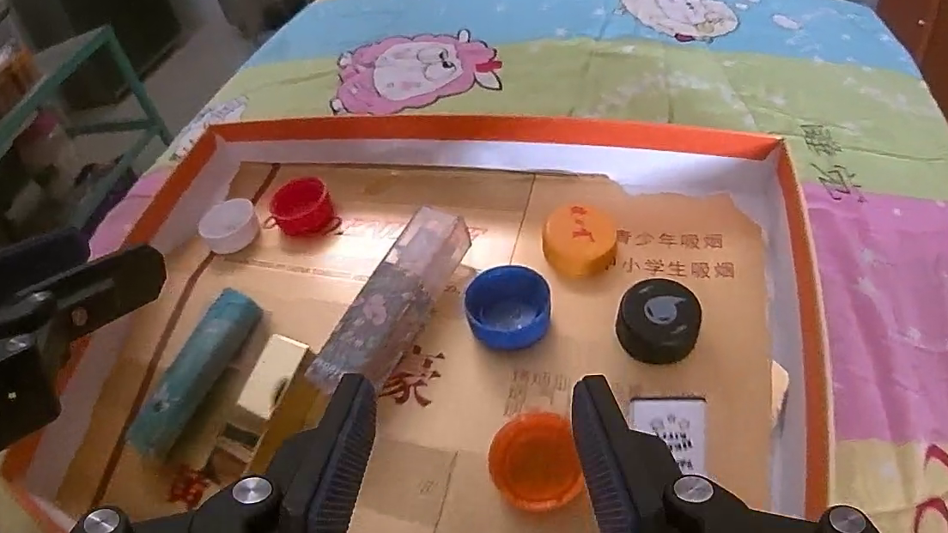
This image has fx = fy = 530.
- Does the blue cap at x=509, y=299 measure less than 5 cm from side to side? Reply YES or NO.
- YES
- Does the orange cap at x=580, y=233 measure less than 4 cm from side to side? Reply YES or NO.
- YES
